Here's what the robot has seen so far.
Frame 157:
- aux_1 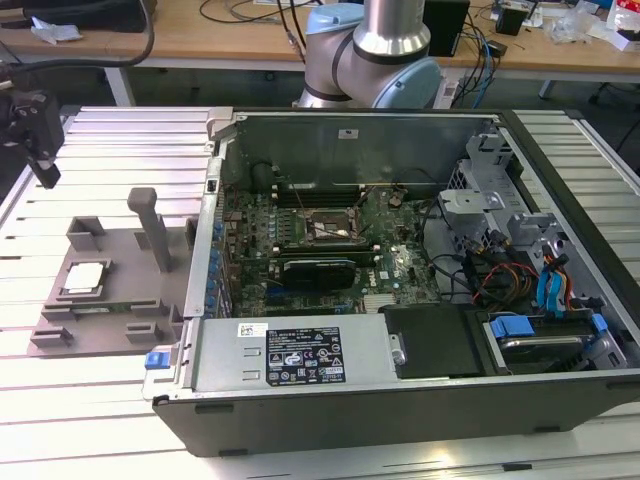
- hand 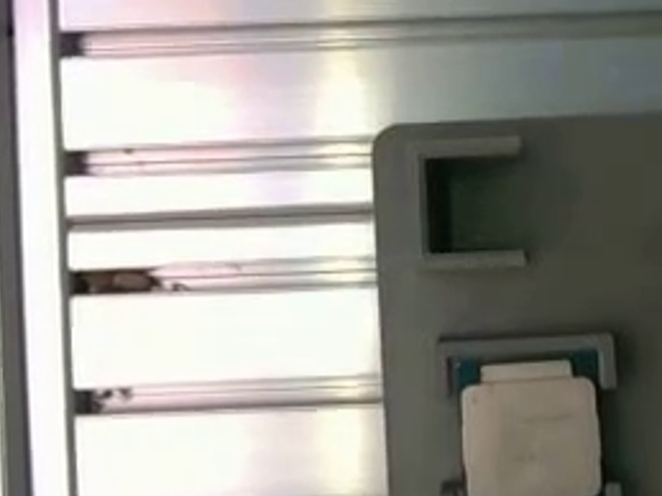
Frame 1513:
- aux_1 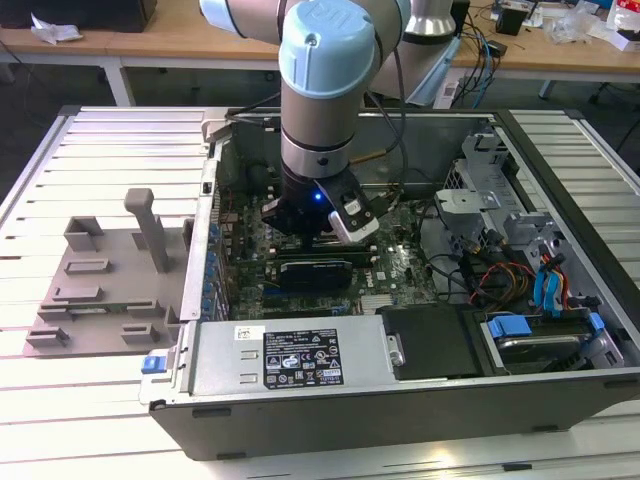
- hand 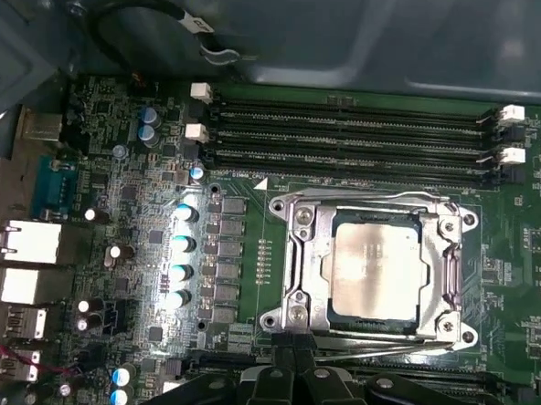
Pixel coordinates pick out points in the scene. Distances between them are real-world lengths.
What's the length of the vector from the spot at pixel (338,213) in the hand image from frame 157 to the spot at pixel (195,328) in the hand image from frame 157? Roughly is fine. about 6 cm
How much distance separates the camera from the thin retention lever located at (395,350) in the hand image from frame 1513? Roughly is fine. about 17 cm
